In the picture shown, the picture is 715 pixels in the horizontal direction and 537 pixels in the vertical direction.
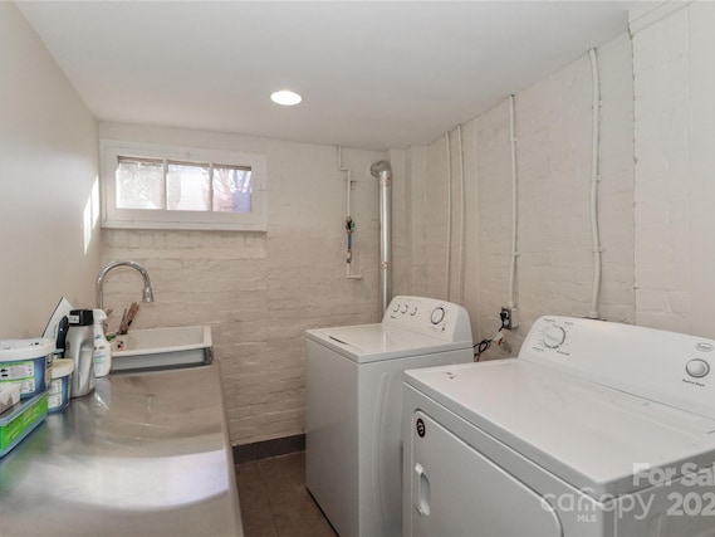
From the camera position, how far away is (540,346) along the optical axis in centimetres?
140

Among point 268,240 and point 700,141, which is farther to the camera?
point 268,240

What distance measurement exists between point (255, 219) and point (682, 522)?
2.42 metres

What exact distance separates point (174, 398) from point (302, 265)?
4.85ft

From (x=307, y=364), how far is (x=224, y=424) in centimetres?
109

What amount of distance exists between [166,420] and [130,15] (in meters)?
1.37

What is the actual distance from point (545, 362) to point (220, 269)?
1995mm

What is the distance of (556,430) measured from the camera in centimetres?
86

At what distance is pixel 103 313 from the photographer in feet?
4.89

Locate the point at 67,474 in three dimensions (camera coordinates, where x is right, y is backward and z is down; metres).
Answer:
(-0.62, -0.79, 0.44)

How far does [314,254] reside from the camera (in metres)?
2.71

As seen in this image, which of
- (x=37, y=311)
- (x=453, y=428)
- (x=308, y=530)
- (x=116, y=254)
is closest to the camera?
(x=453, y=428)

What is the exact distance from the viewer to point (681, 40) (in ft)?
3.87

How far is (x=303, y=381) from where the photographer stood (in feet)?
8.72

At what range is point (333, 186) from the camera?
2764mm

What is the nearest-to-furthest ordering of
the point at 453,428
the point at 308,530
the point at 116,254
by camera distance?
the point at 453,428, the point at 308,530, the point at 116,254

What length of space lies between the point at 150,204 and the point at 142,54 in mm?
1036

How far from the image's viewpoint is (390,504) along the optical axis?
5.50 feet

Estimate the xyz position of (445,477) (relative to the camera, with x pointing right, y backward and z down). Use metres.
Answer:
(0.26, -1.08, 0.61)

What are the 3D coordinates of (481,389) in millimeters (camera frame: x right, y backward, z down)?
(389, -1144, 376)

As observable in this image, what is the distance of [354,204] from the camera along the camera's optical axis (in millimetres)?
2823
